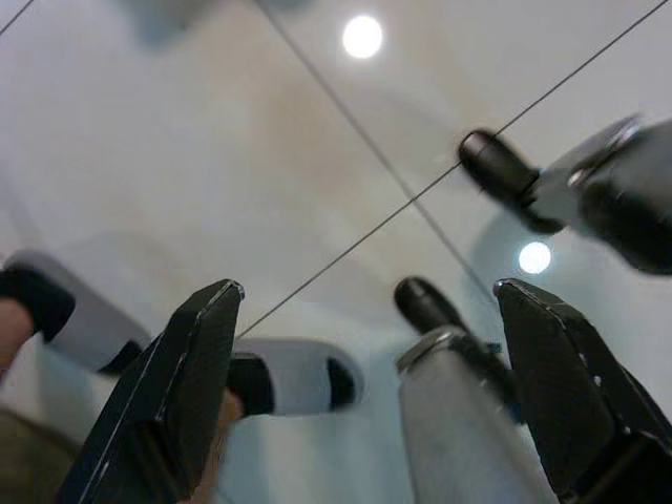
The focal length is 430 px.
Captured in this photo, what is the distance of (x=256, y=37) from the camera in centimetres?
64.6

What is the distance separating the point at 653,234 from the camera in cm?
29.6

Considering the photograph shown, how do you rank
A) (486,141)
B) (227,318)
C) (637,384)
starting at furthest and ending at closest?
(486,141)
(227,318)
(637,384)

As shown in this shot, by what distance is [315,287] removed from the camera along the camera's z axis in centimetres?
66.7

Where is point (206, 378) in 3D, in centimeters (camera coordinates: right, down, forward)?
(-2.7, 2.6, 8.6)

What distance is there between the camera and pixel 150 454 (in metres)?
0.068

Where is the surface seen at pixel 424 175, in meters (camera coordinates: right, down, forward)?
(0.127, -0.112, 0.643)

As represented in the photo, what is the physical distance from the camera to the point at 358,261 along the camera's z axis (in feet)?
2.170

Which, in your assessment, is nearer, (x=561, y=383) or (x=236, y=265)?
(x=561, y=383)

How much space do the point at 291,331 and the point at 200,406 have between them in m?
0.604

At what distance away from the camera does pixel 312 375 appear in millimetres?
604

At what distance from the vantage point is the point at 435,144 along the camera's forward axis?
63.6 centimetres

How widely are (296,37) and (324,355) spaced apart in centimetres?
48.4

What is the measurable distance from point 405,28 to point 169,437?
2.227 feet

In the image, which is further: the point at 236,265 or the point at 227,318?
the point at 236,265

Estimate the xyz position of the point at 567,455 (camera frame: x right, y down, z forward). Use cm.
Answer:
(4.2, 3.8, 7.8)

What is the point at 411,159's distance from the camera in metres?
0.634

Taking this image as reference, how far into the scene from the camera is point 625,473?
0.068 meters

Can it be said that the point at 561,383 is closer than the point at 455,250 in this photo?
Yes

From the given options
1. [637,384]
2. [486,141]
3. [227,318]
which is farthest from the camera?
[486,141]

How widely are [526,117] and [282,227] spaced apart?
399 mm

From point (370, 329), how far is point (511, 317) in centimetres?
57.3

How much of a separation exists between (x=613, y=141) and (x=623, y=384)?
368mm
